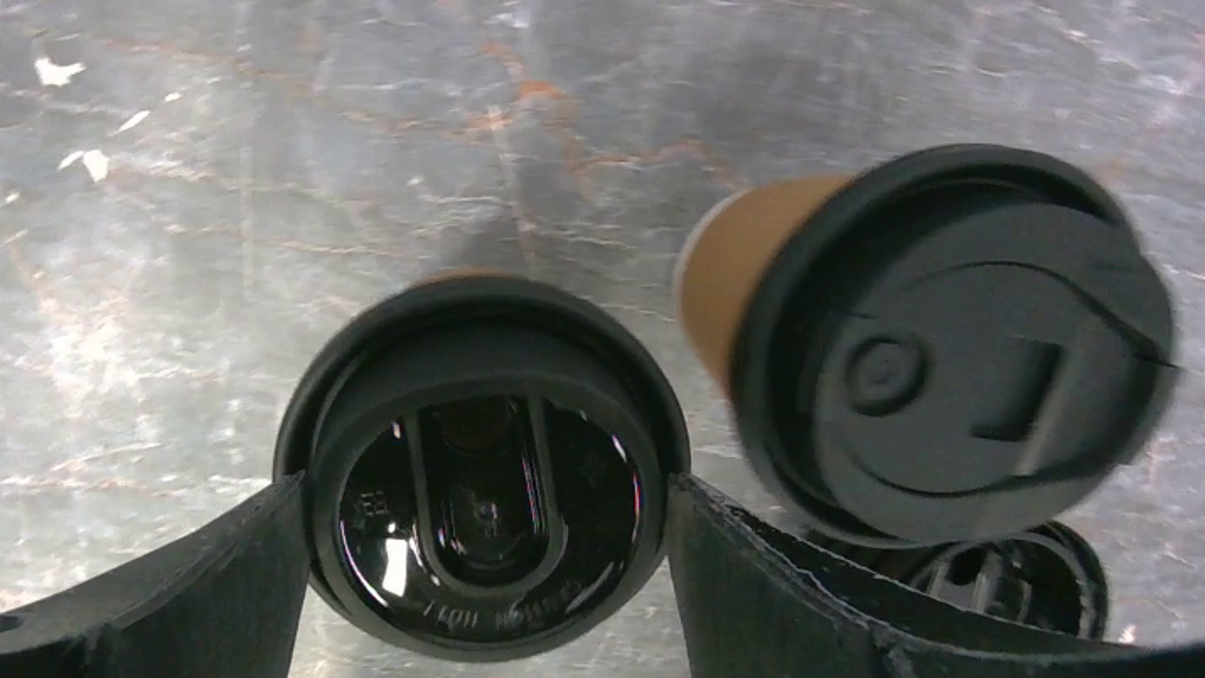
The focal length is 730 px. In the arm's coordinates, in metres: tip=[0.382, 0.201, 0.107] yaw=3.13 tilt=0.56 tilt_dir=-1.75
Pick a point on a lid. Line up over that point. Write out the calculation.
Lid: at (953, 366)
Spot straight below the gripper: (487, 489)
Gap right in the image ≈ 0.090 m
Gap up in the image ≈ 0.026 m
Image right, in the arm's axes = (cos(yaw), sin(yaw)) = (cos(3.13), sin(3.13)) = (-1.000, 0.012)
Image up, in the arm's axes = (-sin(yaw), cos(yaw)) = (-0.012, -1.000)
Move = gap right × image right + gap up × image up = 0.090 × (-1.000, 0.012) + 0.026 × (-0.012, -1.000) = (-0.090, -0.025) m
New position = tip + move = (0.382, 0.201) + (-0.090, -0.025) = (0.292, 0.176) m
Length of the move = √((-0.090)² + (-0.025)²) = 0.093 m
Lined up to begin with (within 0.02 m)? 0.093 ≥ 0.02, so no
